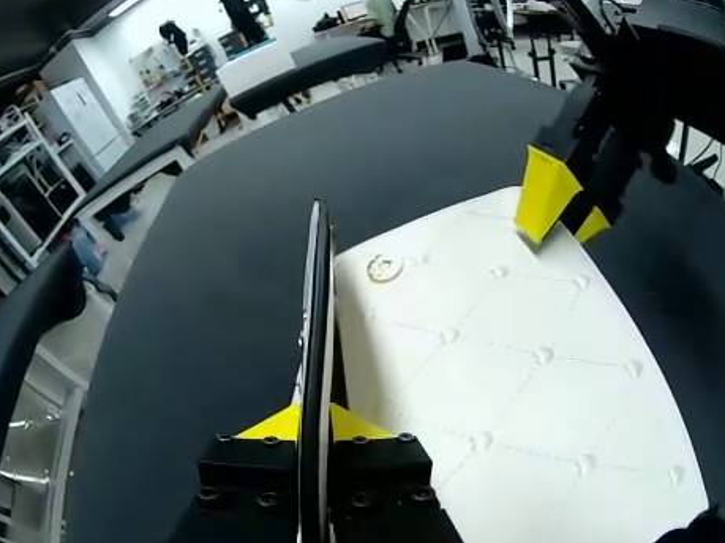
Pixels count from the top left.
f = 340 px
1. Depth of the point at (x=427, y=308) from the viewer? No need to be exact.
6 in
2. What depth would a depth sensor at the camera report for the point at (x=465, y=139)? No need to be exact.
14 in
3. depth from camera for the point at (x=463, y=139)
No need to be exact.
14 in
4. The point at (x=108, y=44) and the point at (x=403, y=267): which of them is farther from the lens?
The point at (x=108, y=44)
